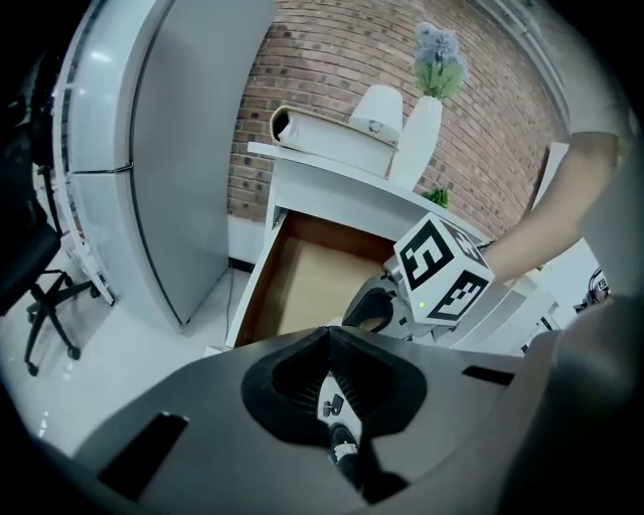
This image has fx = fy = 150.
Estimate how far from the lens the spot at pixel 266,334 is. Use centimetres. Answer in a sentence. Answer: The z-distance from the camera to the spot at pixel 266,334 is 26.3 cm.
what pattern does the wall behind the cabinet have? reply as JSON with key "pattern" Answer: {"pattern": "brick"}
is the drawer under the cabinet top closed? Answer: No, the drawer is pulled open.
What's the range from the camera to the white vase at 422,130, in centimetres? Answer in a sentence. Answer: The estimated depth of the white vase at 422,130 from the camera is 21.5 cm.
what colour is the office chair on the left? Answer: The office chair is black.
